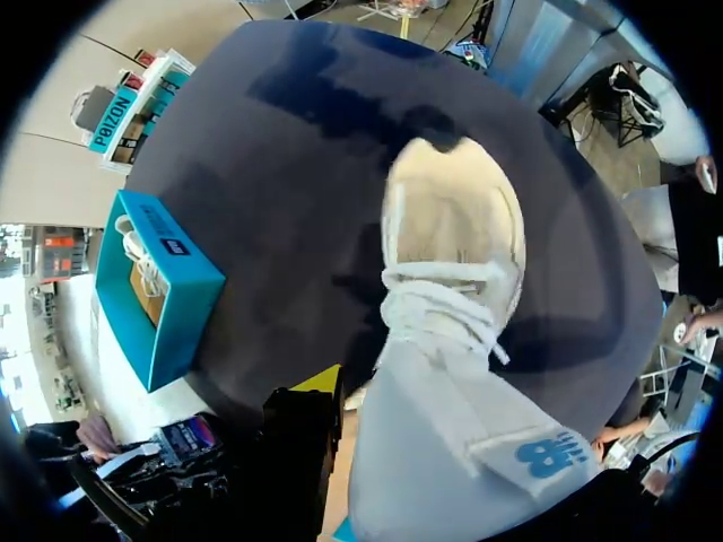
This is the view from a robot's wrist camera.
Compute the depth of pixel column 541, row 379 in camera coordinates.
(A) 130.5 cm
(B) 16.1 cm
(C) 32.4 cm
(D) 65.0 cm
(C) 32.4 cm
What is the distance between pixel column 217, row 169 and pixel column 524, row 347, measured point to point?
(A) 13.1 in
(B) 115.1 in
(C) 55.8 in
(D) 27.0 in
(D) 27.0 in
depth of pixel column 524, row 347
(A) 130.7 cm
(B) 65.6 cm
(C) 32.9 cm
(C) 32.9 cm
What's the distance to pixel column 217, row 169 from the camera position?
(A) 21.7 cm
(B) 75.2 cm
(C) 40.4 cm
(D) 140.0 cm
(C) 40.4 cm
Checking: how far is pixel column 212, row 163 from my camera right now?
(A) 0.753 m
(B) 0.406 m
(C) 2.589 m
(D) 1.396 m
(B) 0.406 m
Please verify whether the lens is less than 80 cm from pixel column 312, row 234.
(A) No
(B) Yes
(B) Yes
